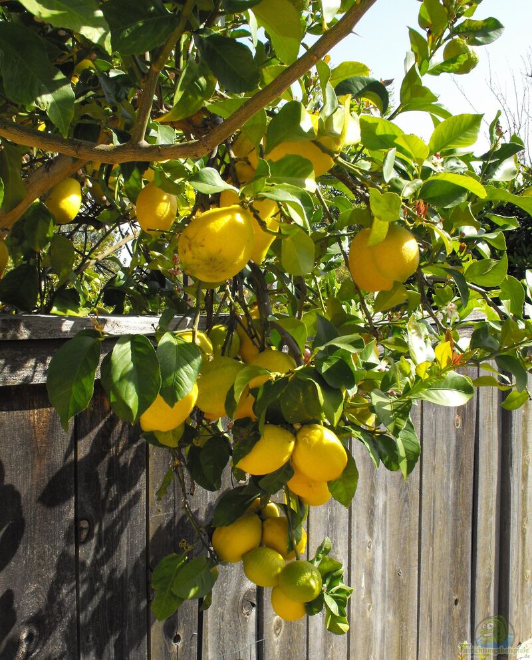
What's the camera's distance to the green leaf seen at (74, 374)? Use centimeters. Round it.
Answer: Depth: 103 cm.
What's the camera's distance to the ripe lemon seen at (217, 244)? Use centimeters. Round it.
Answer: Depth: 101 cm.
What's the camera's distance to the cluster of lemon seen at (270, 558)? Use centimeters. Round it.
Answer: Depth: 130 cm.
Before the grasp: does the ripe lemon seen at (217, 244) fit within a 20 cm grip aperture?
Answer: Yes.
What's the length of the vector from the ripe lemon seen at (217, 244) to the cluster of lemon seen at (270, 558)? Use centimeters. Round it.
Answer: Just about 51 cm.
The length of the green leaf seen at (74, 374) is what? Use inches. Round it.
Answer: Approximately 4 in.
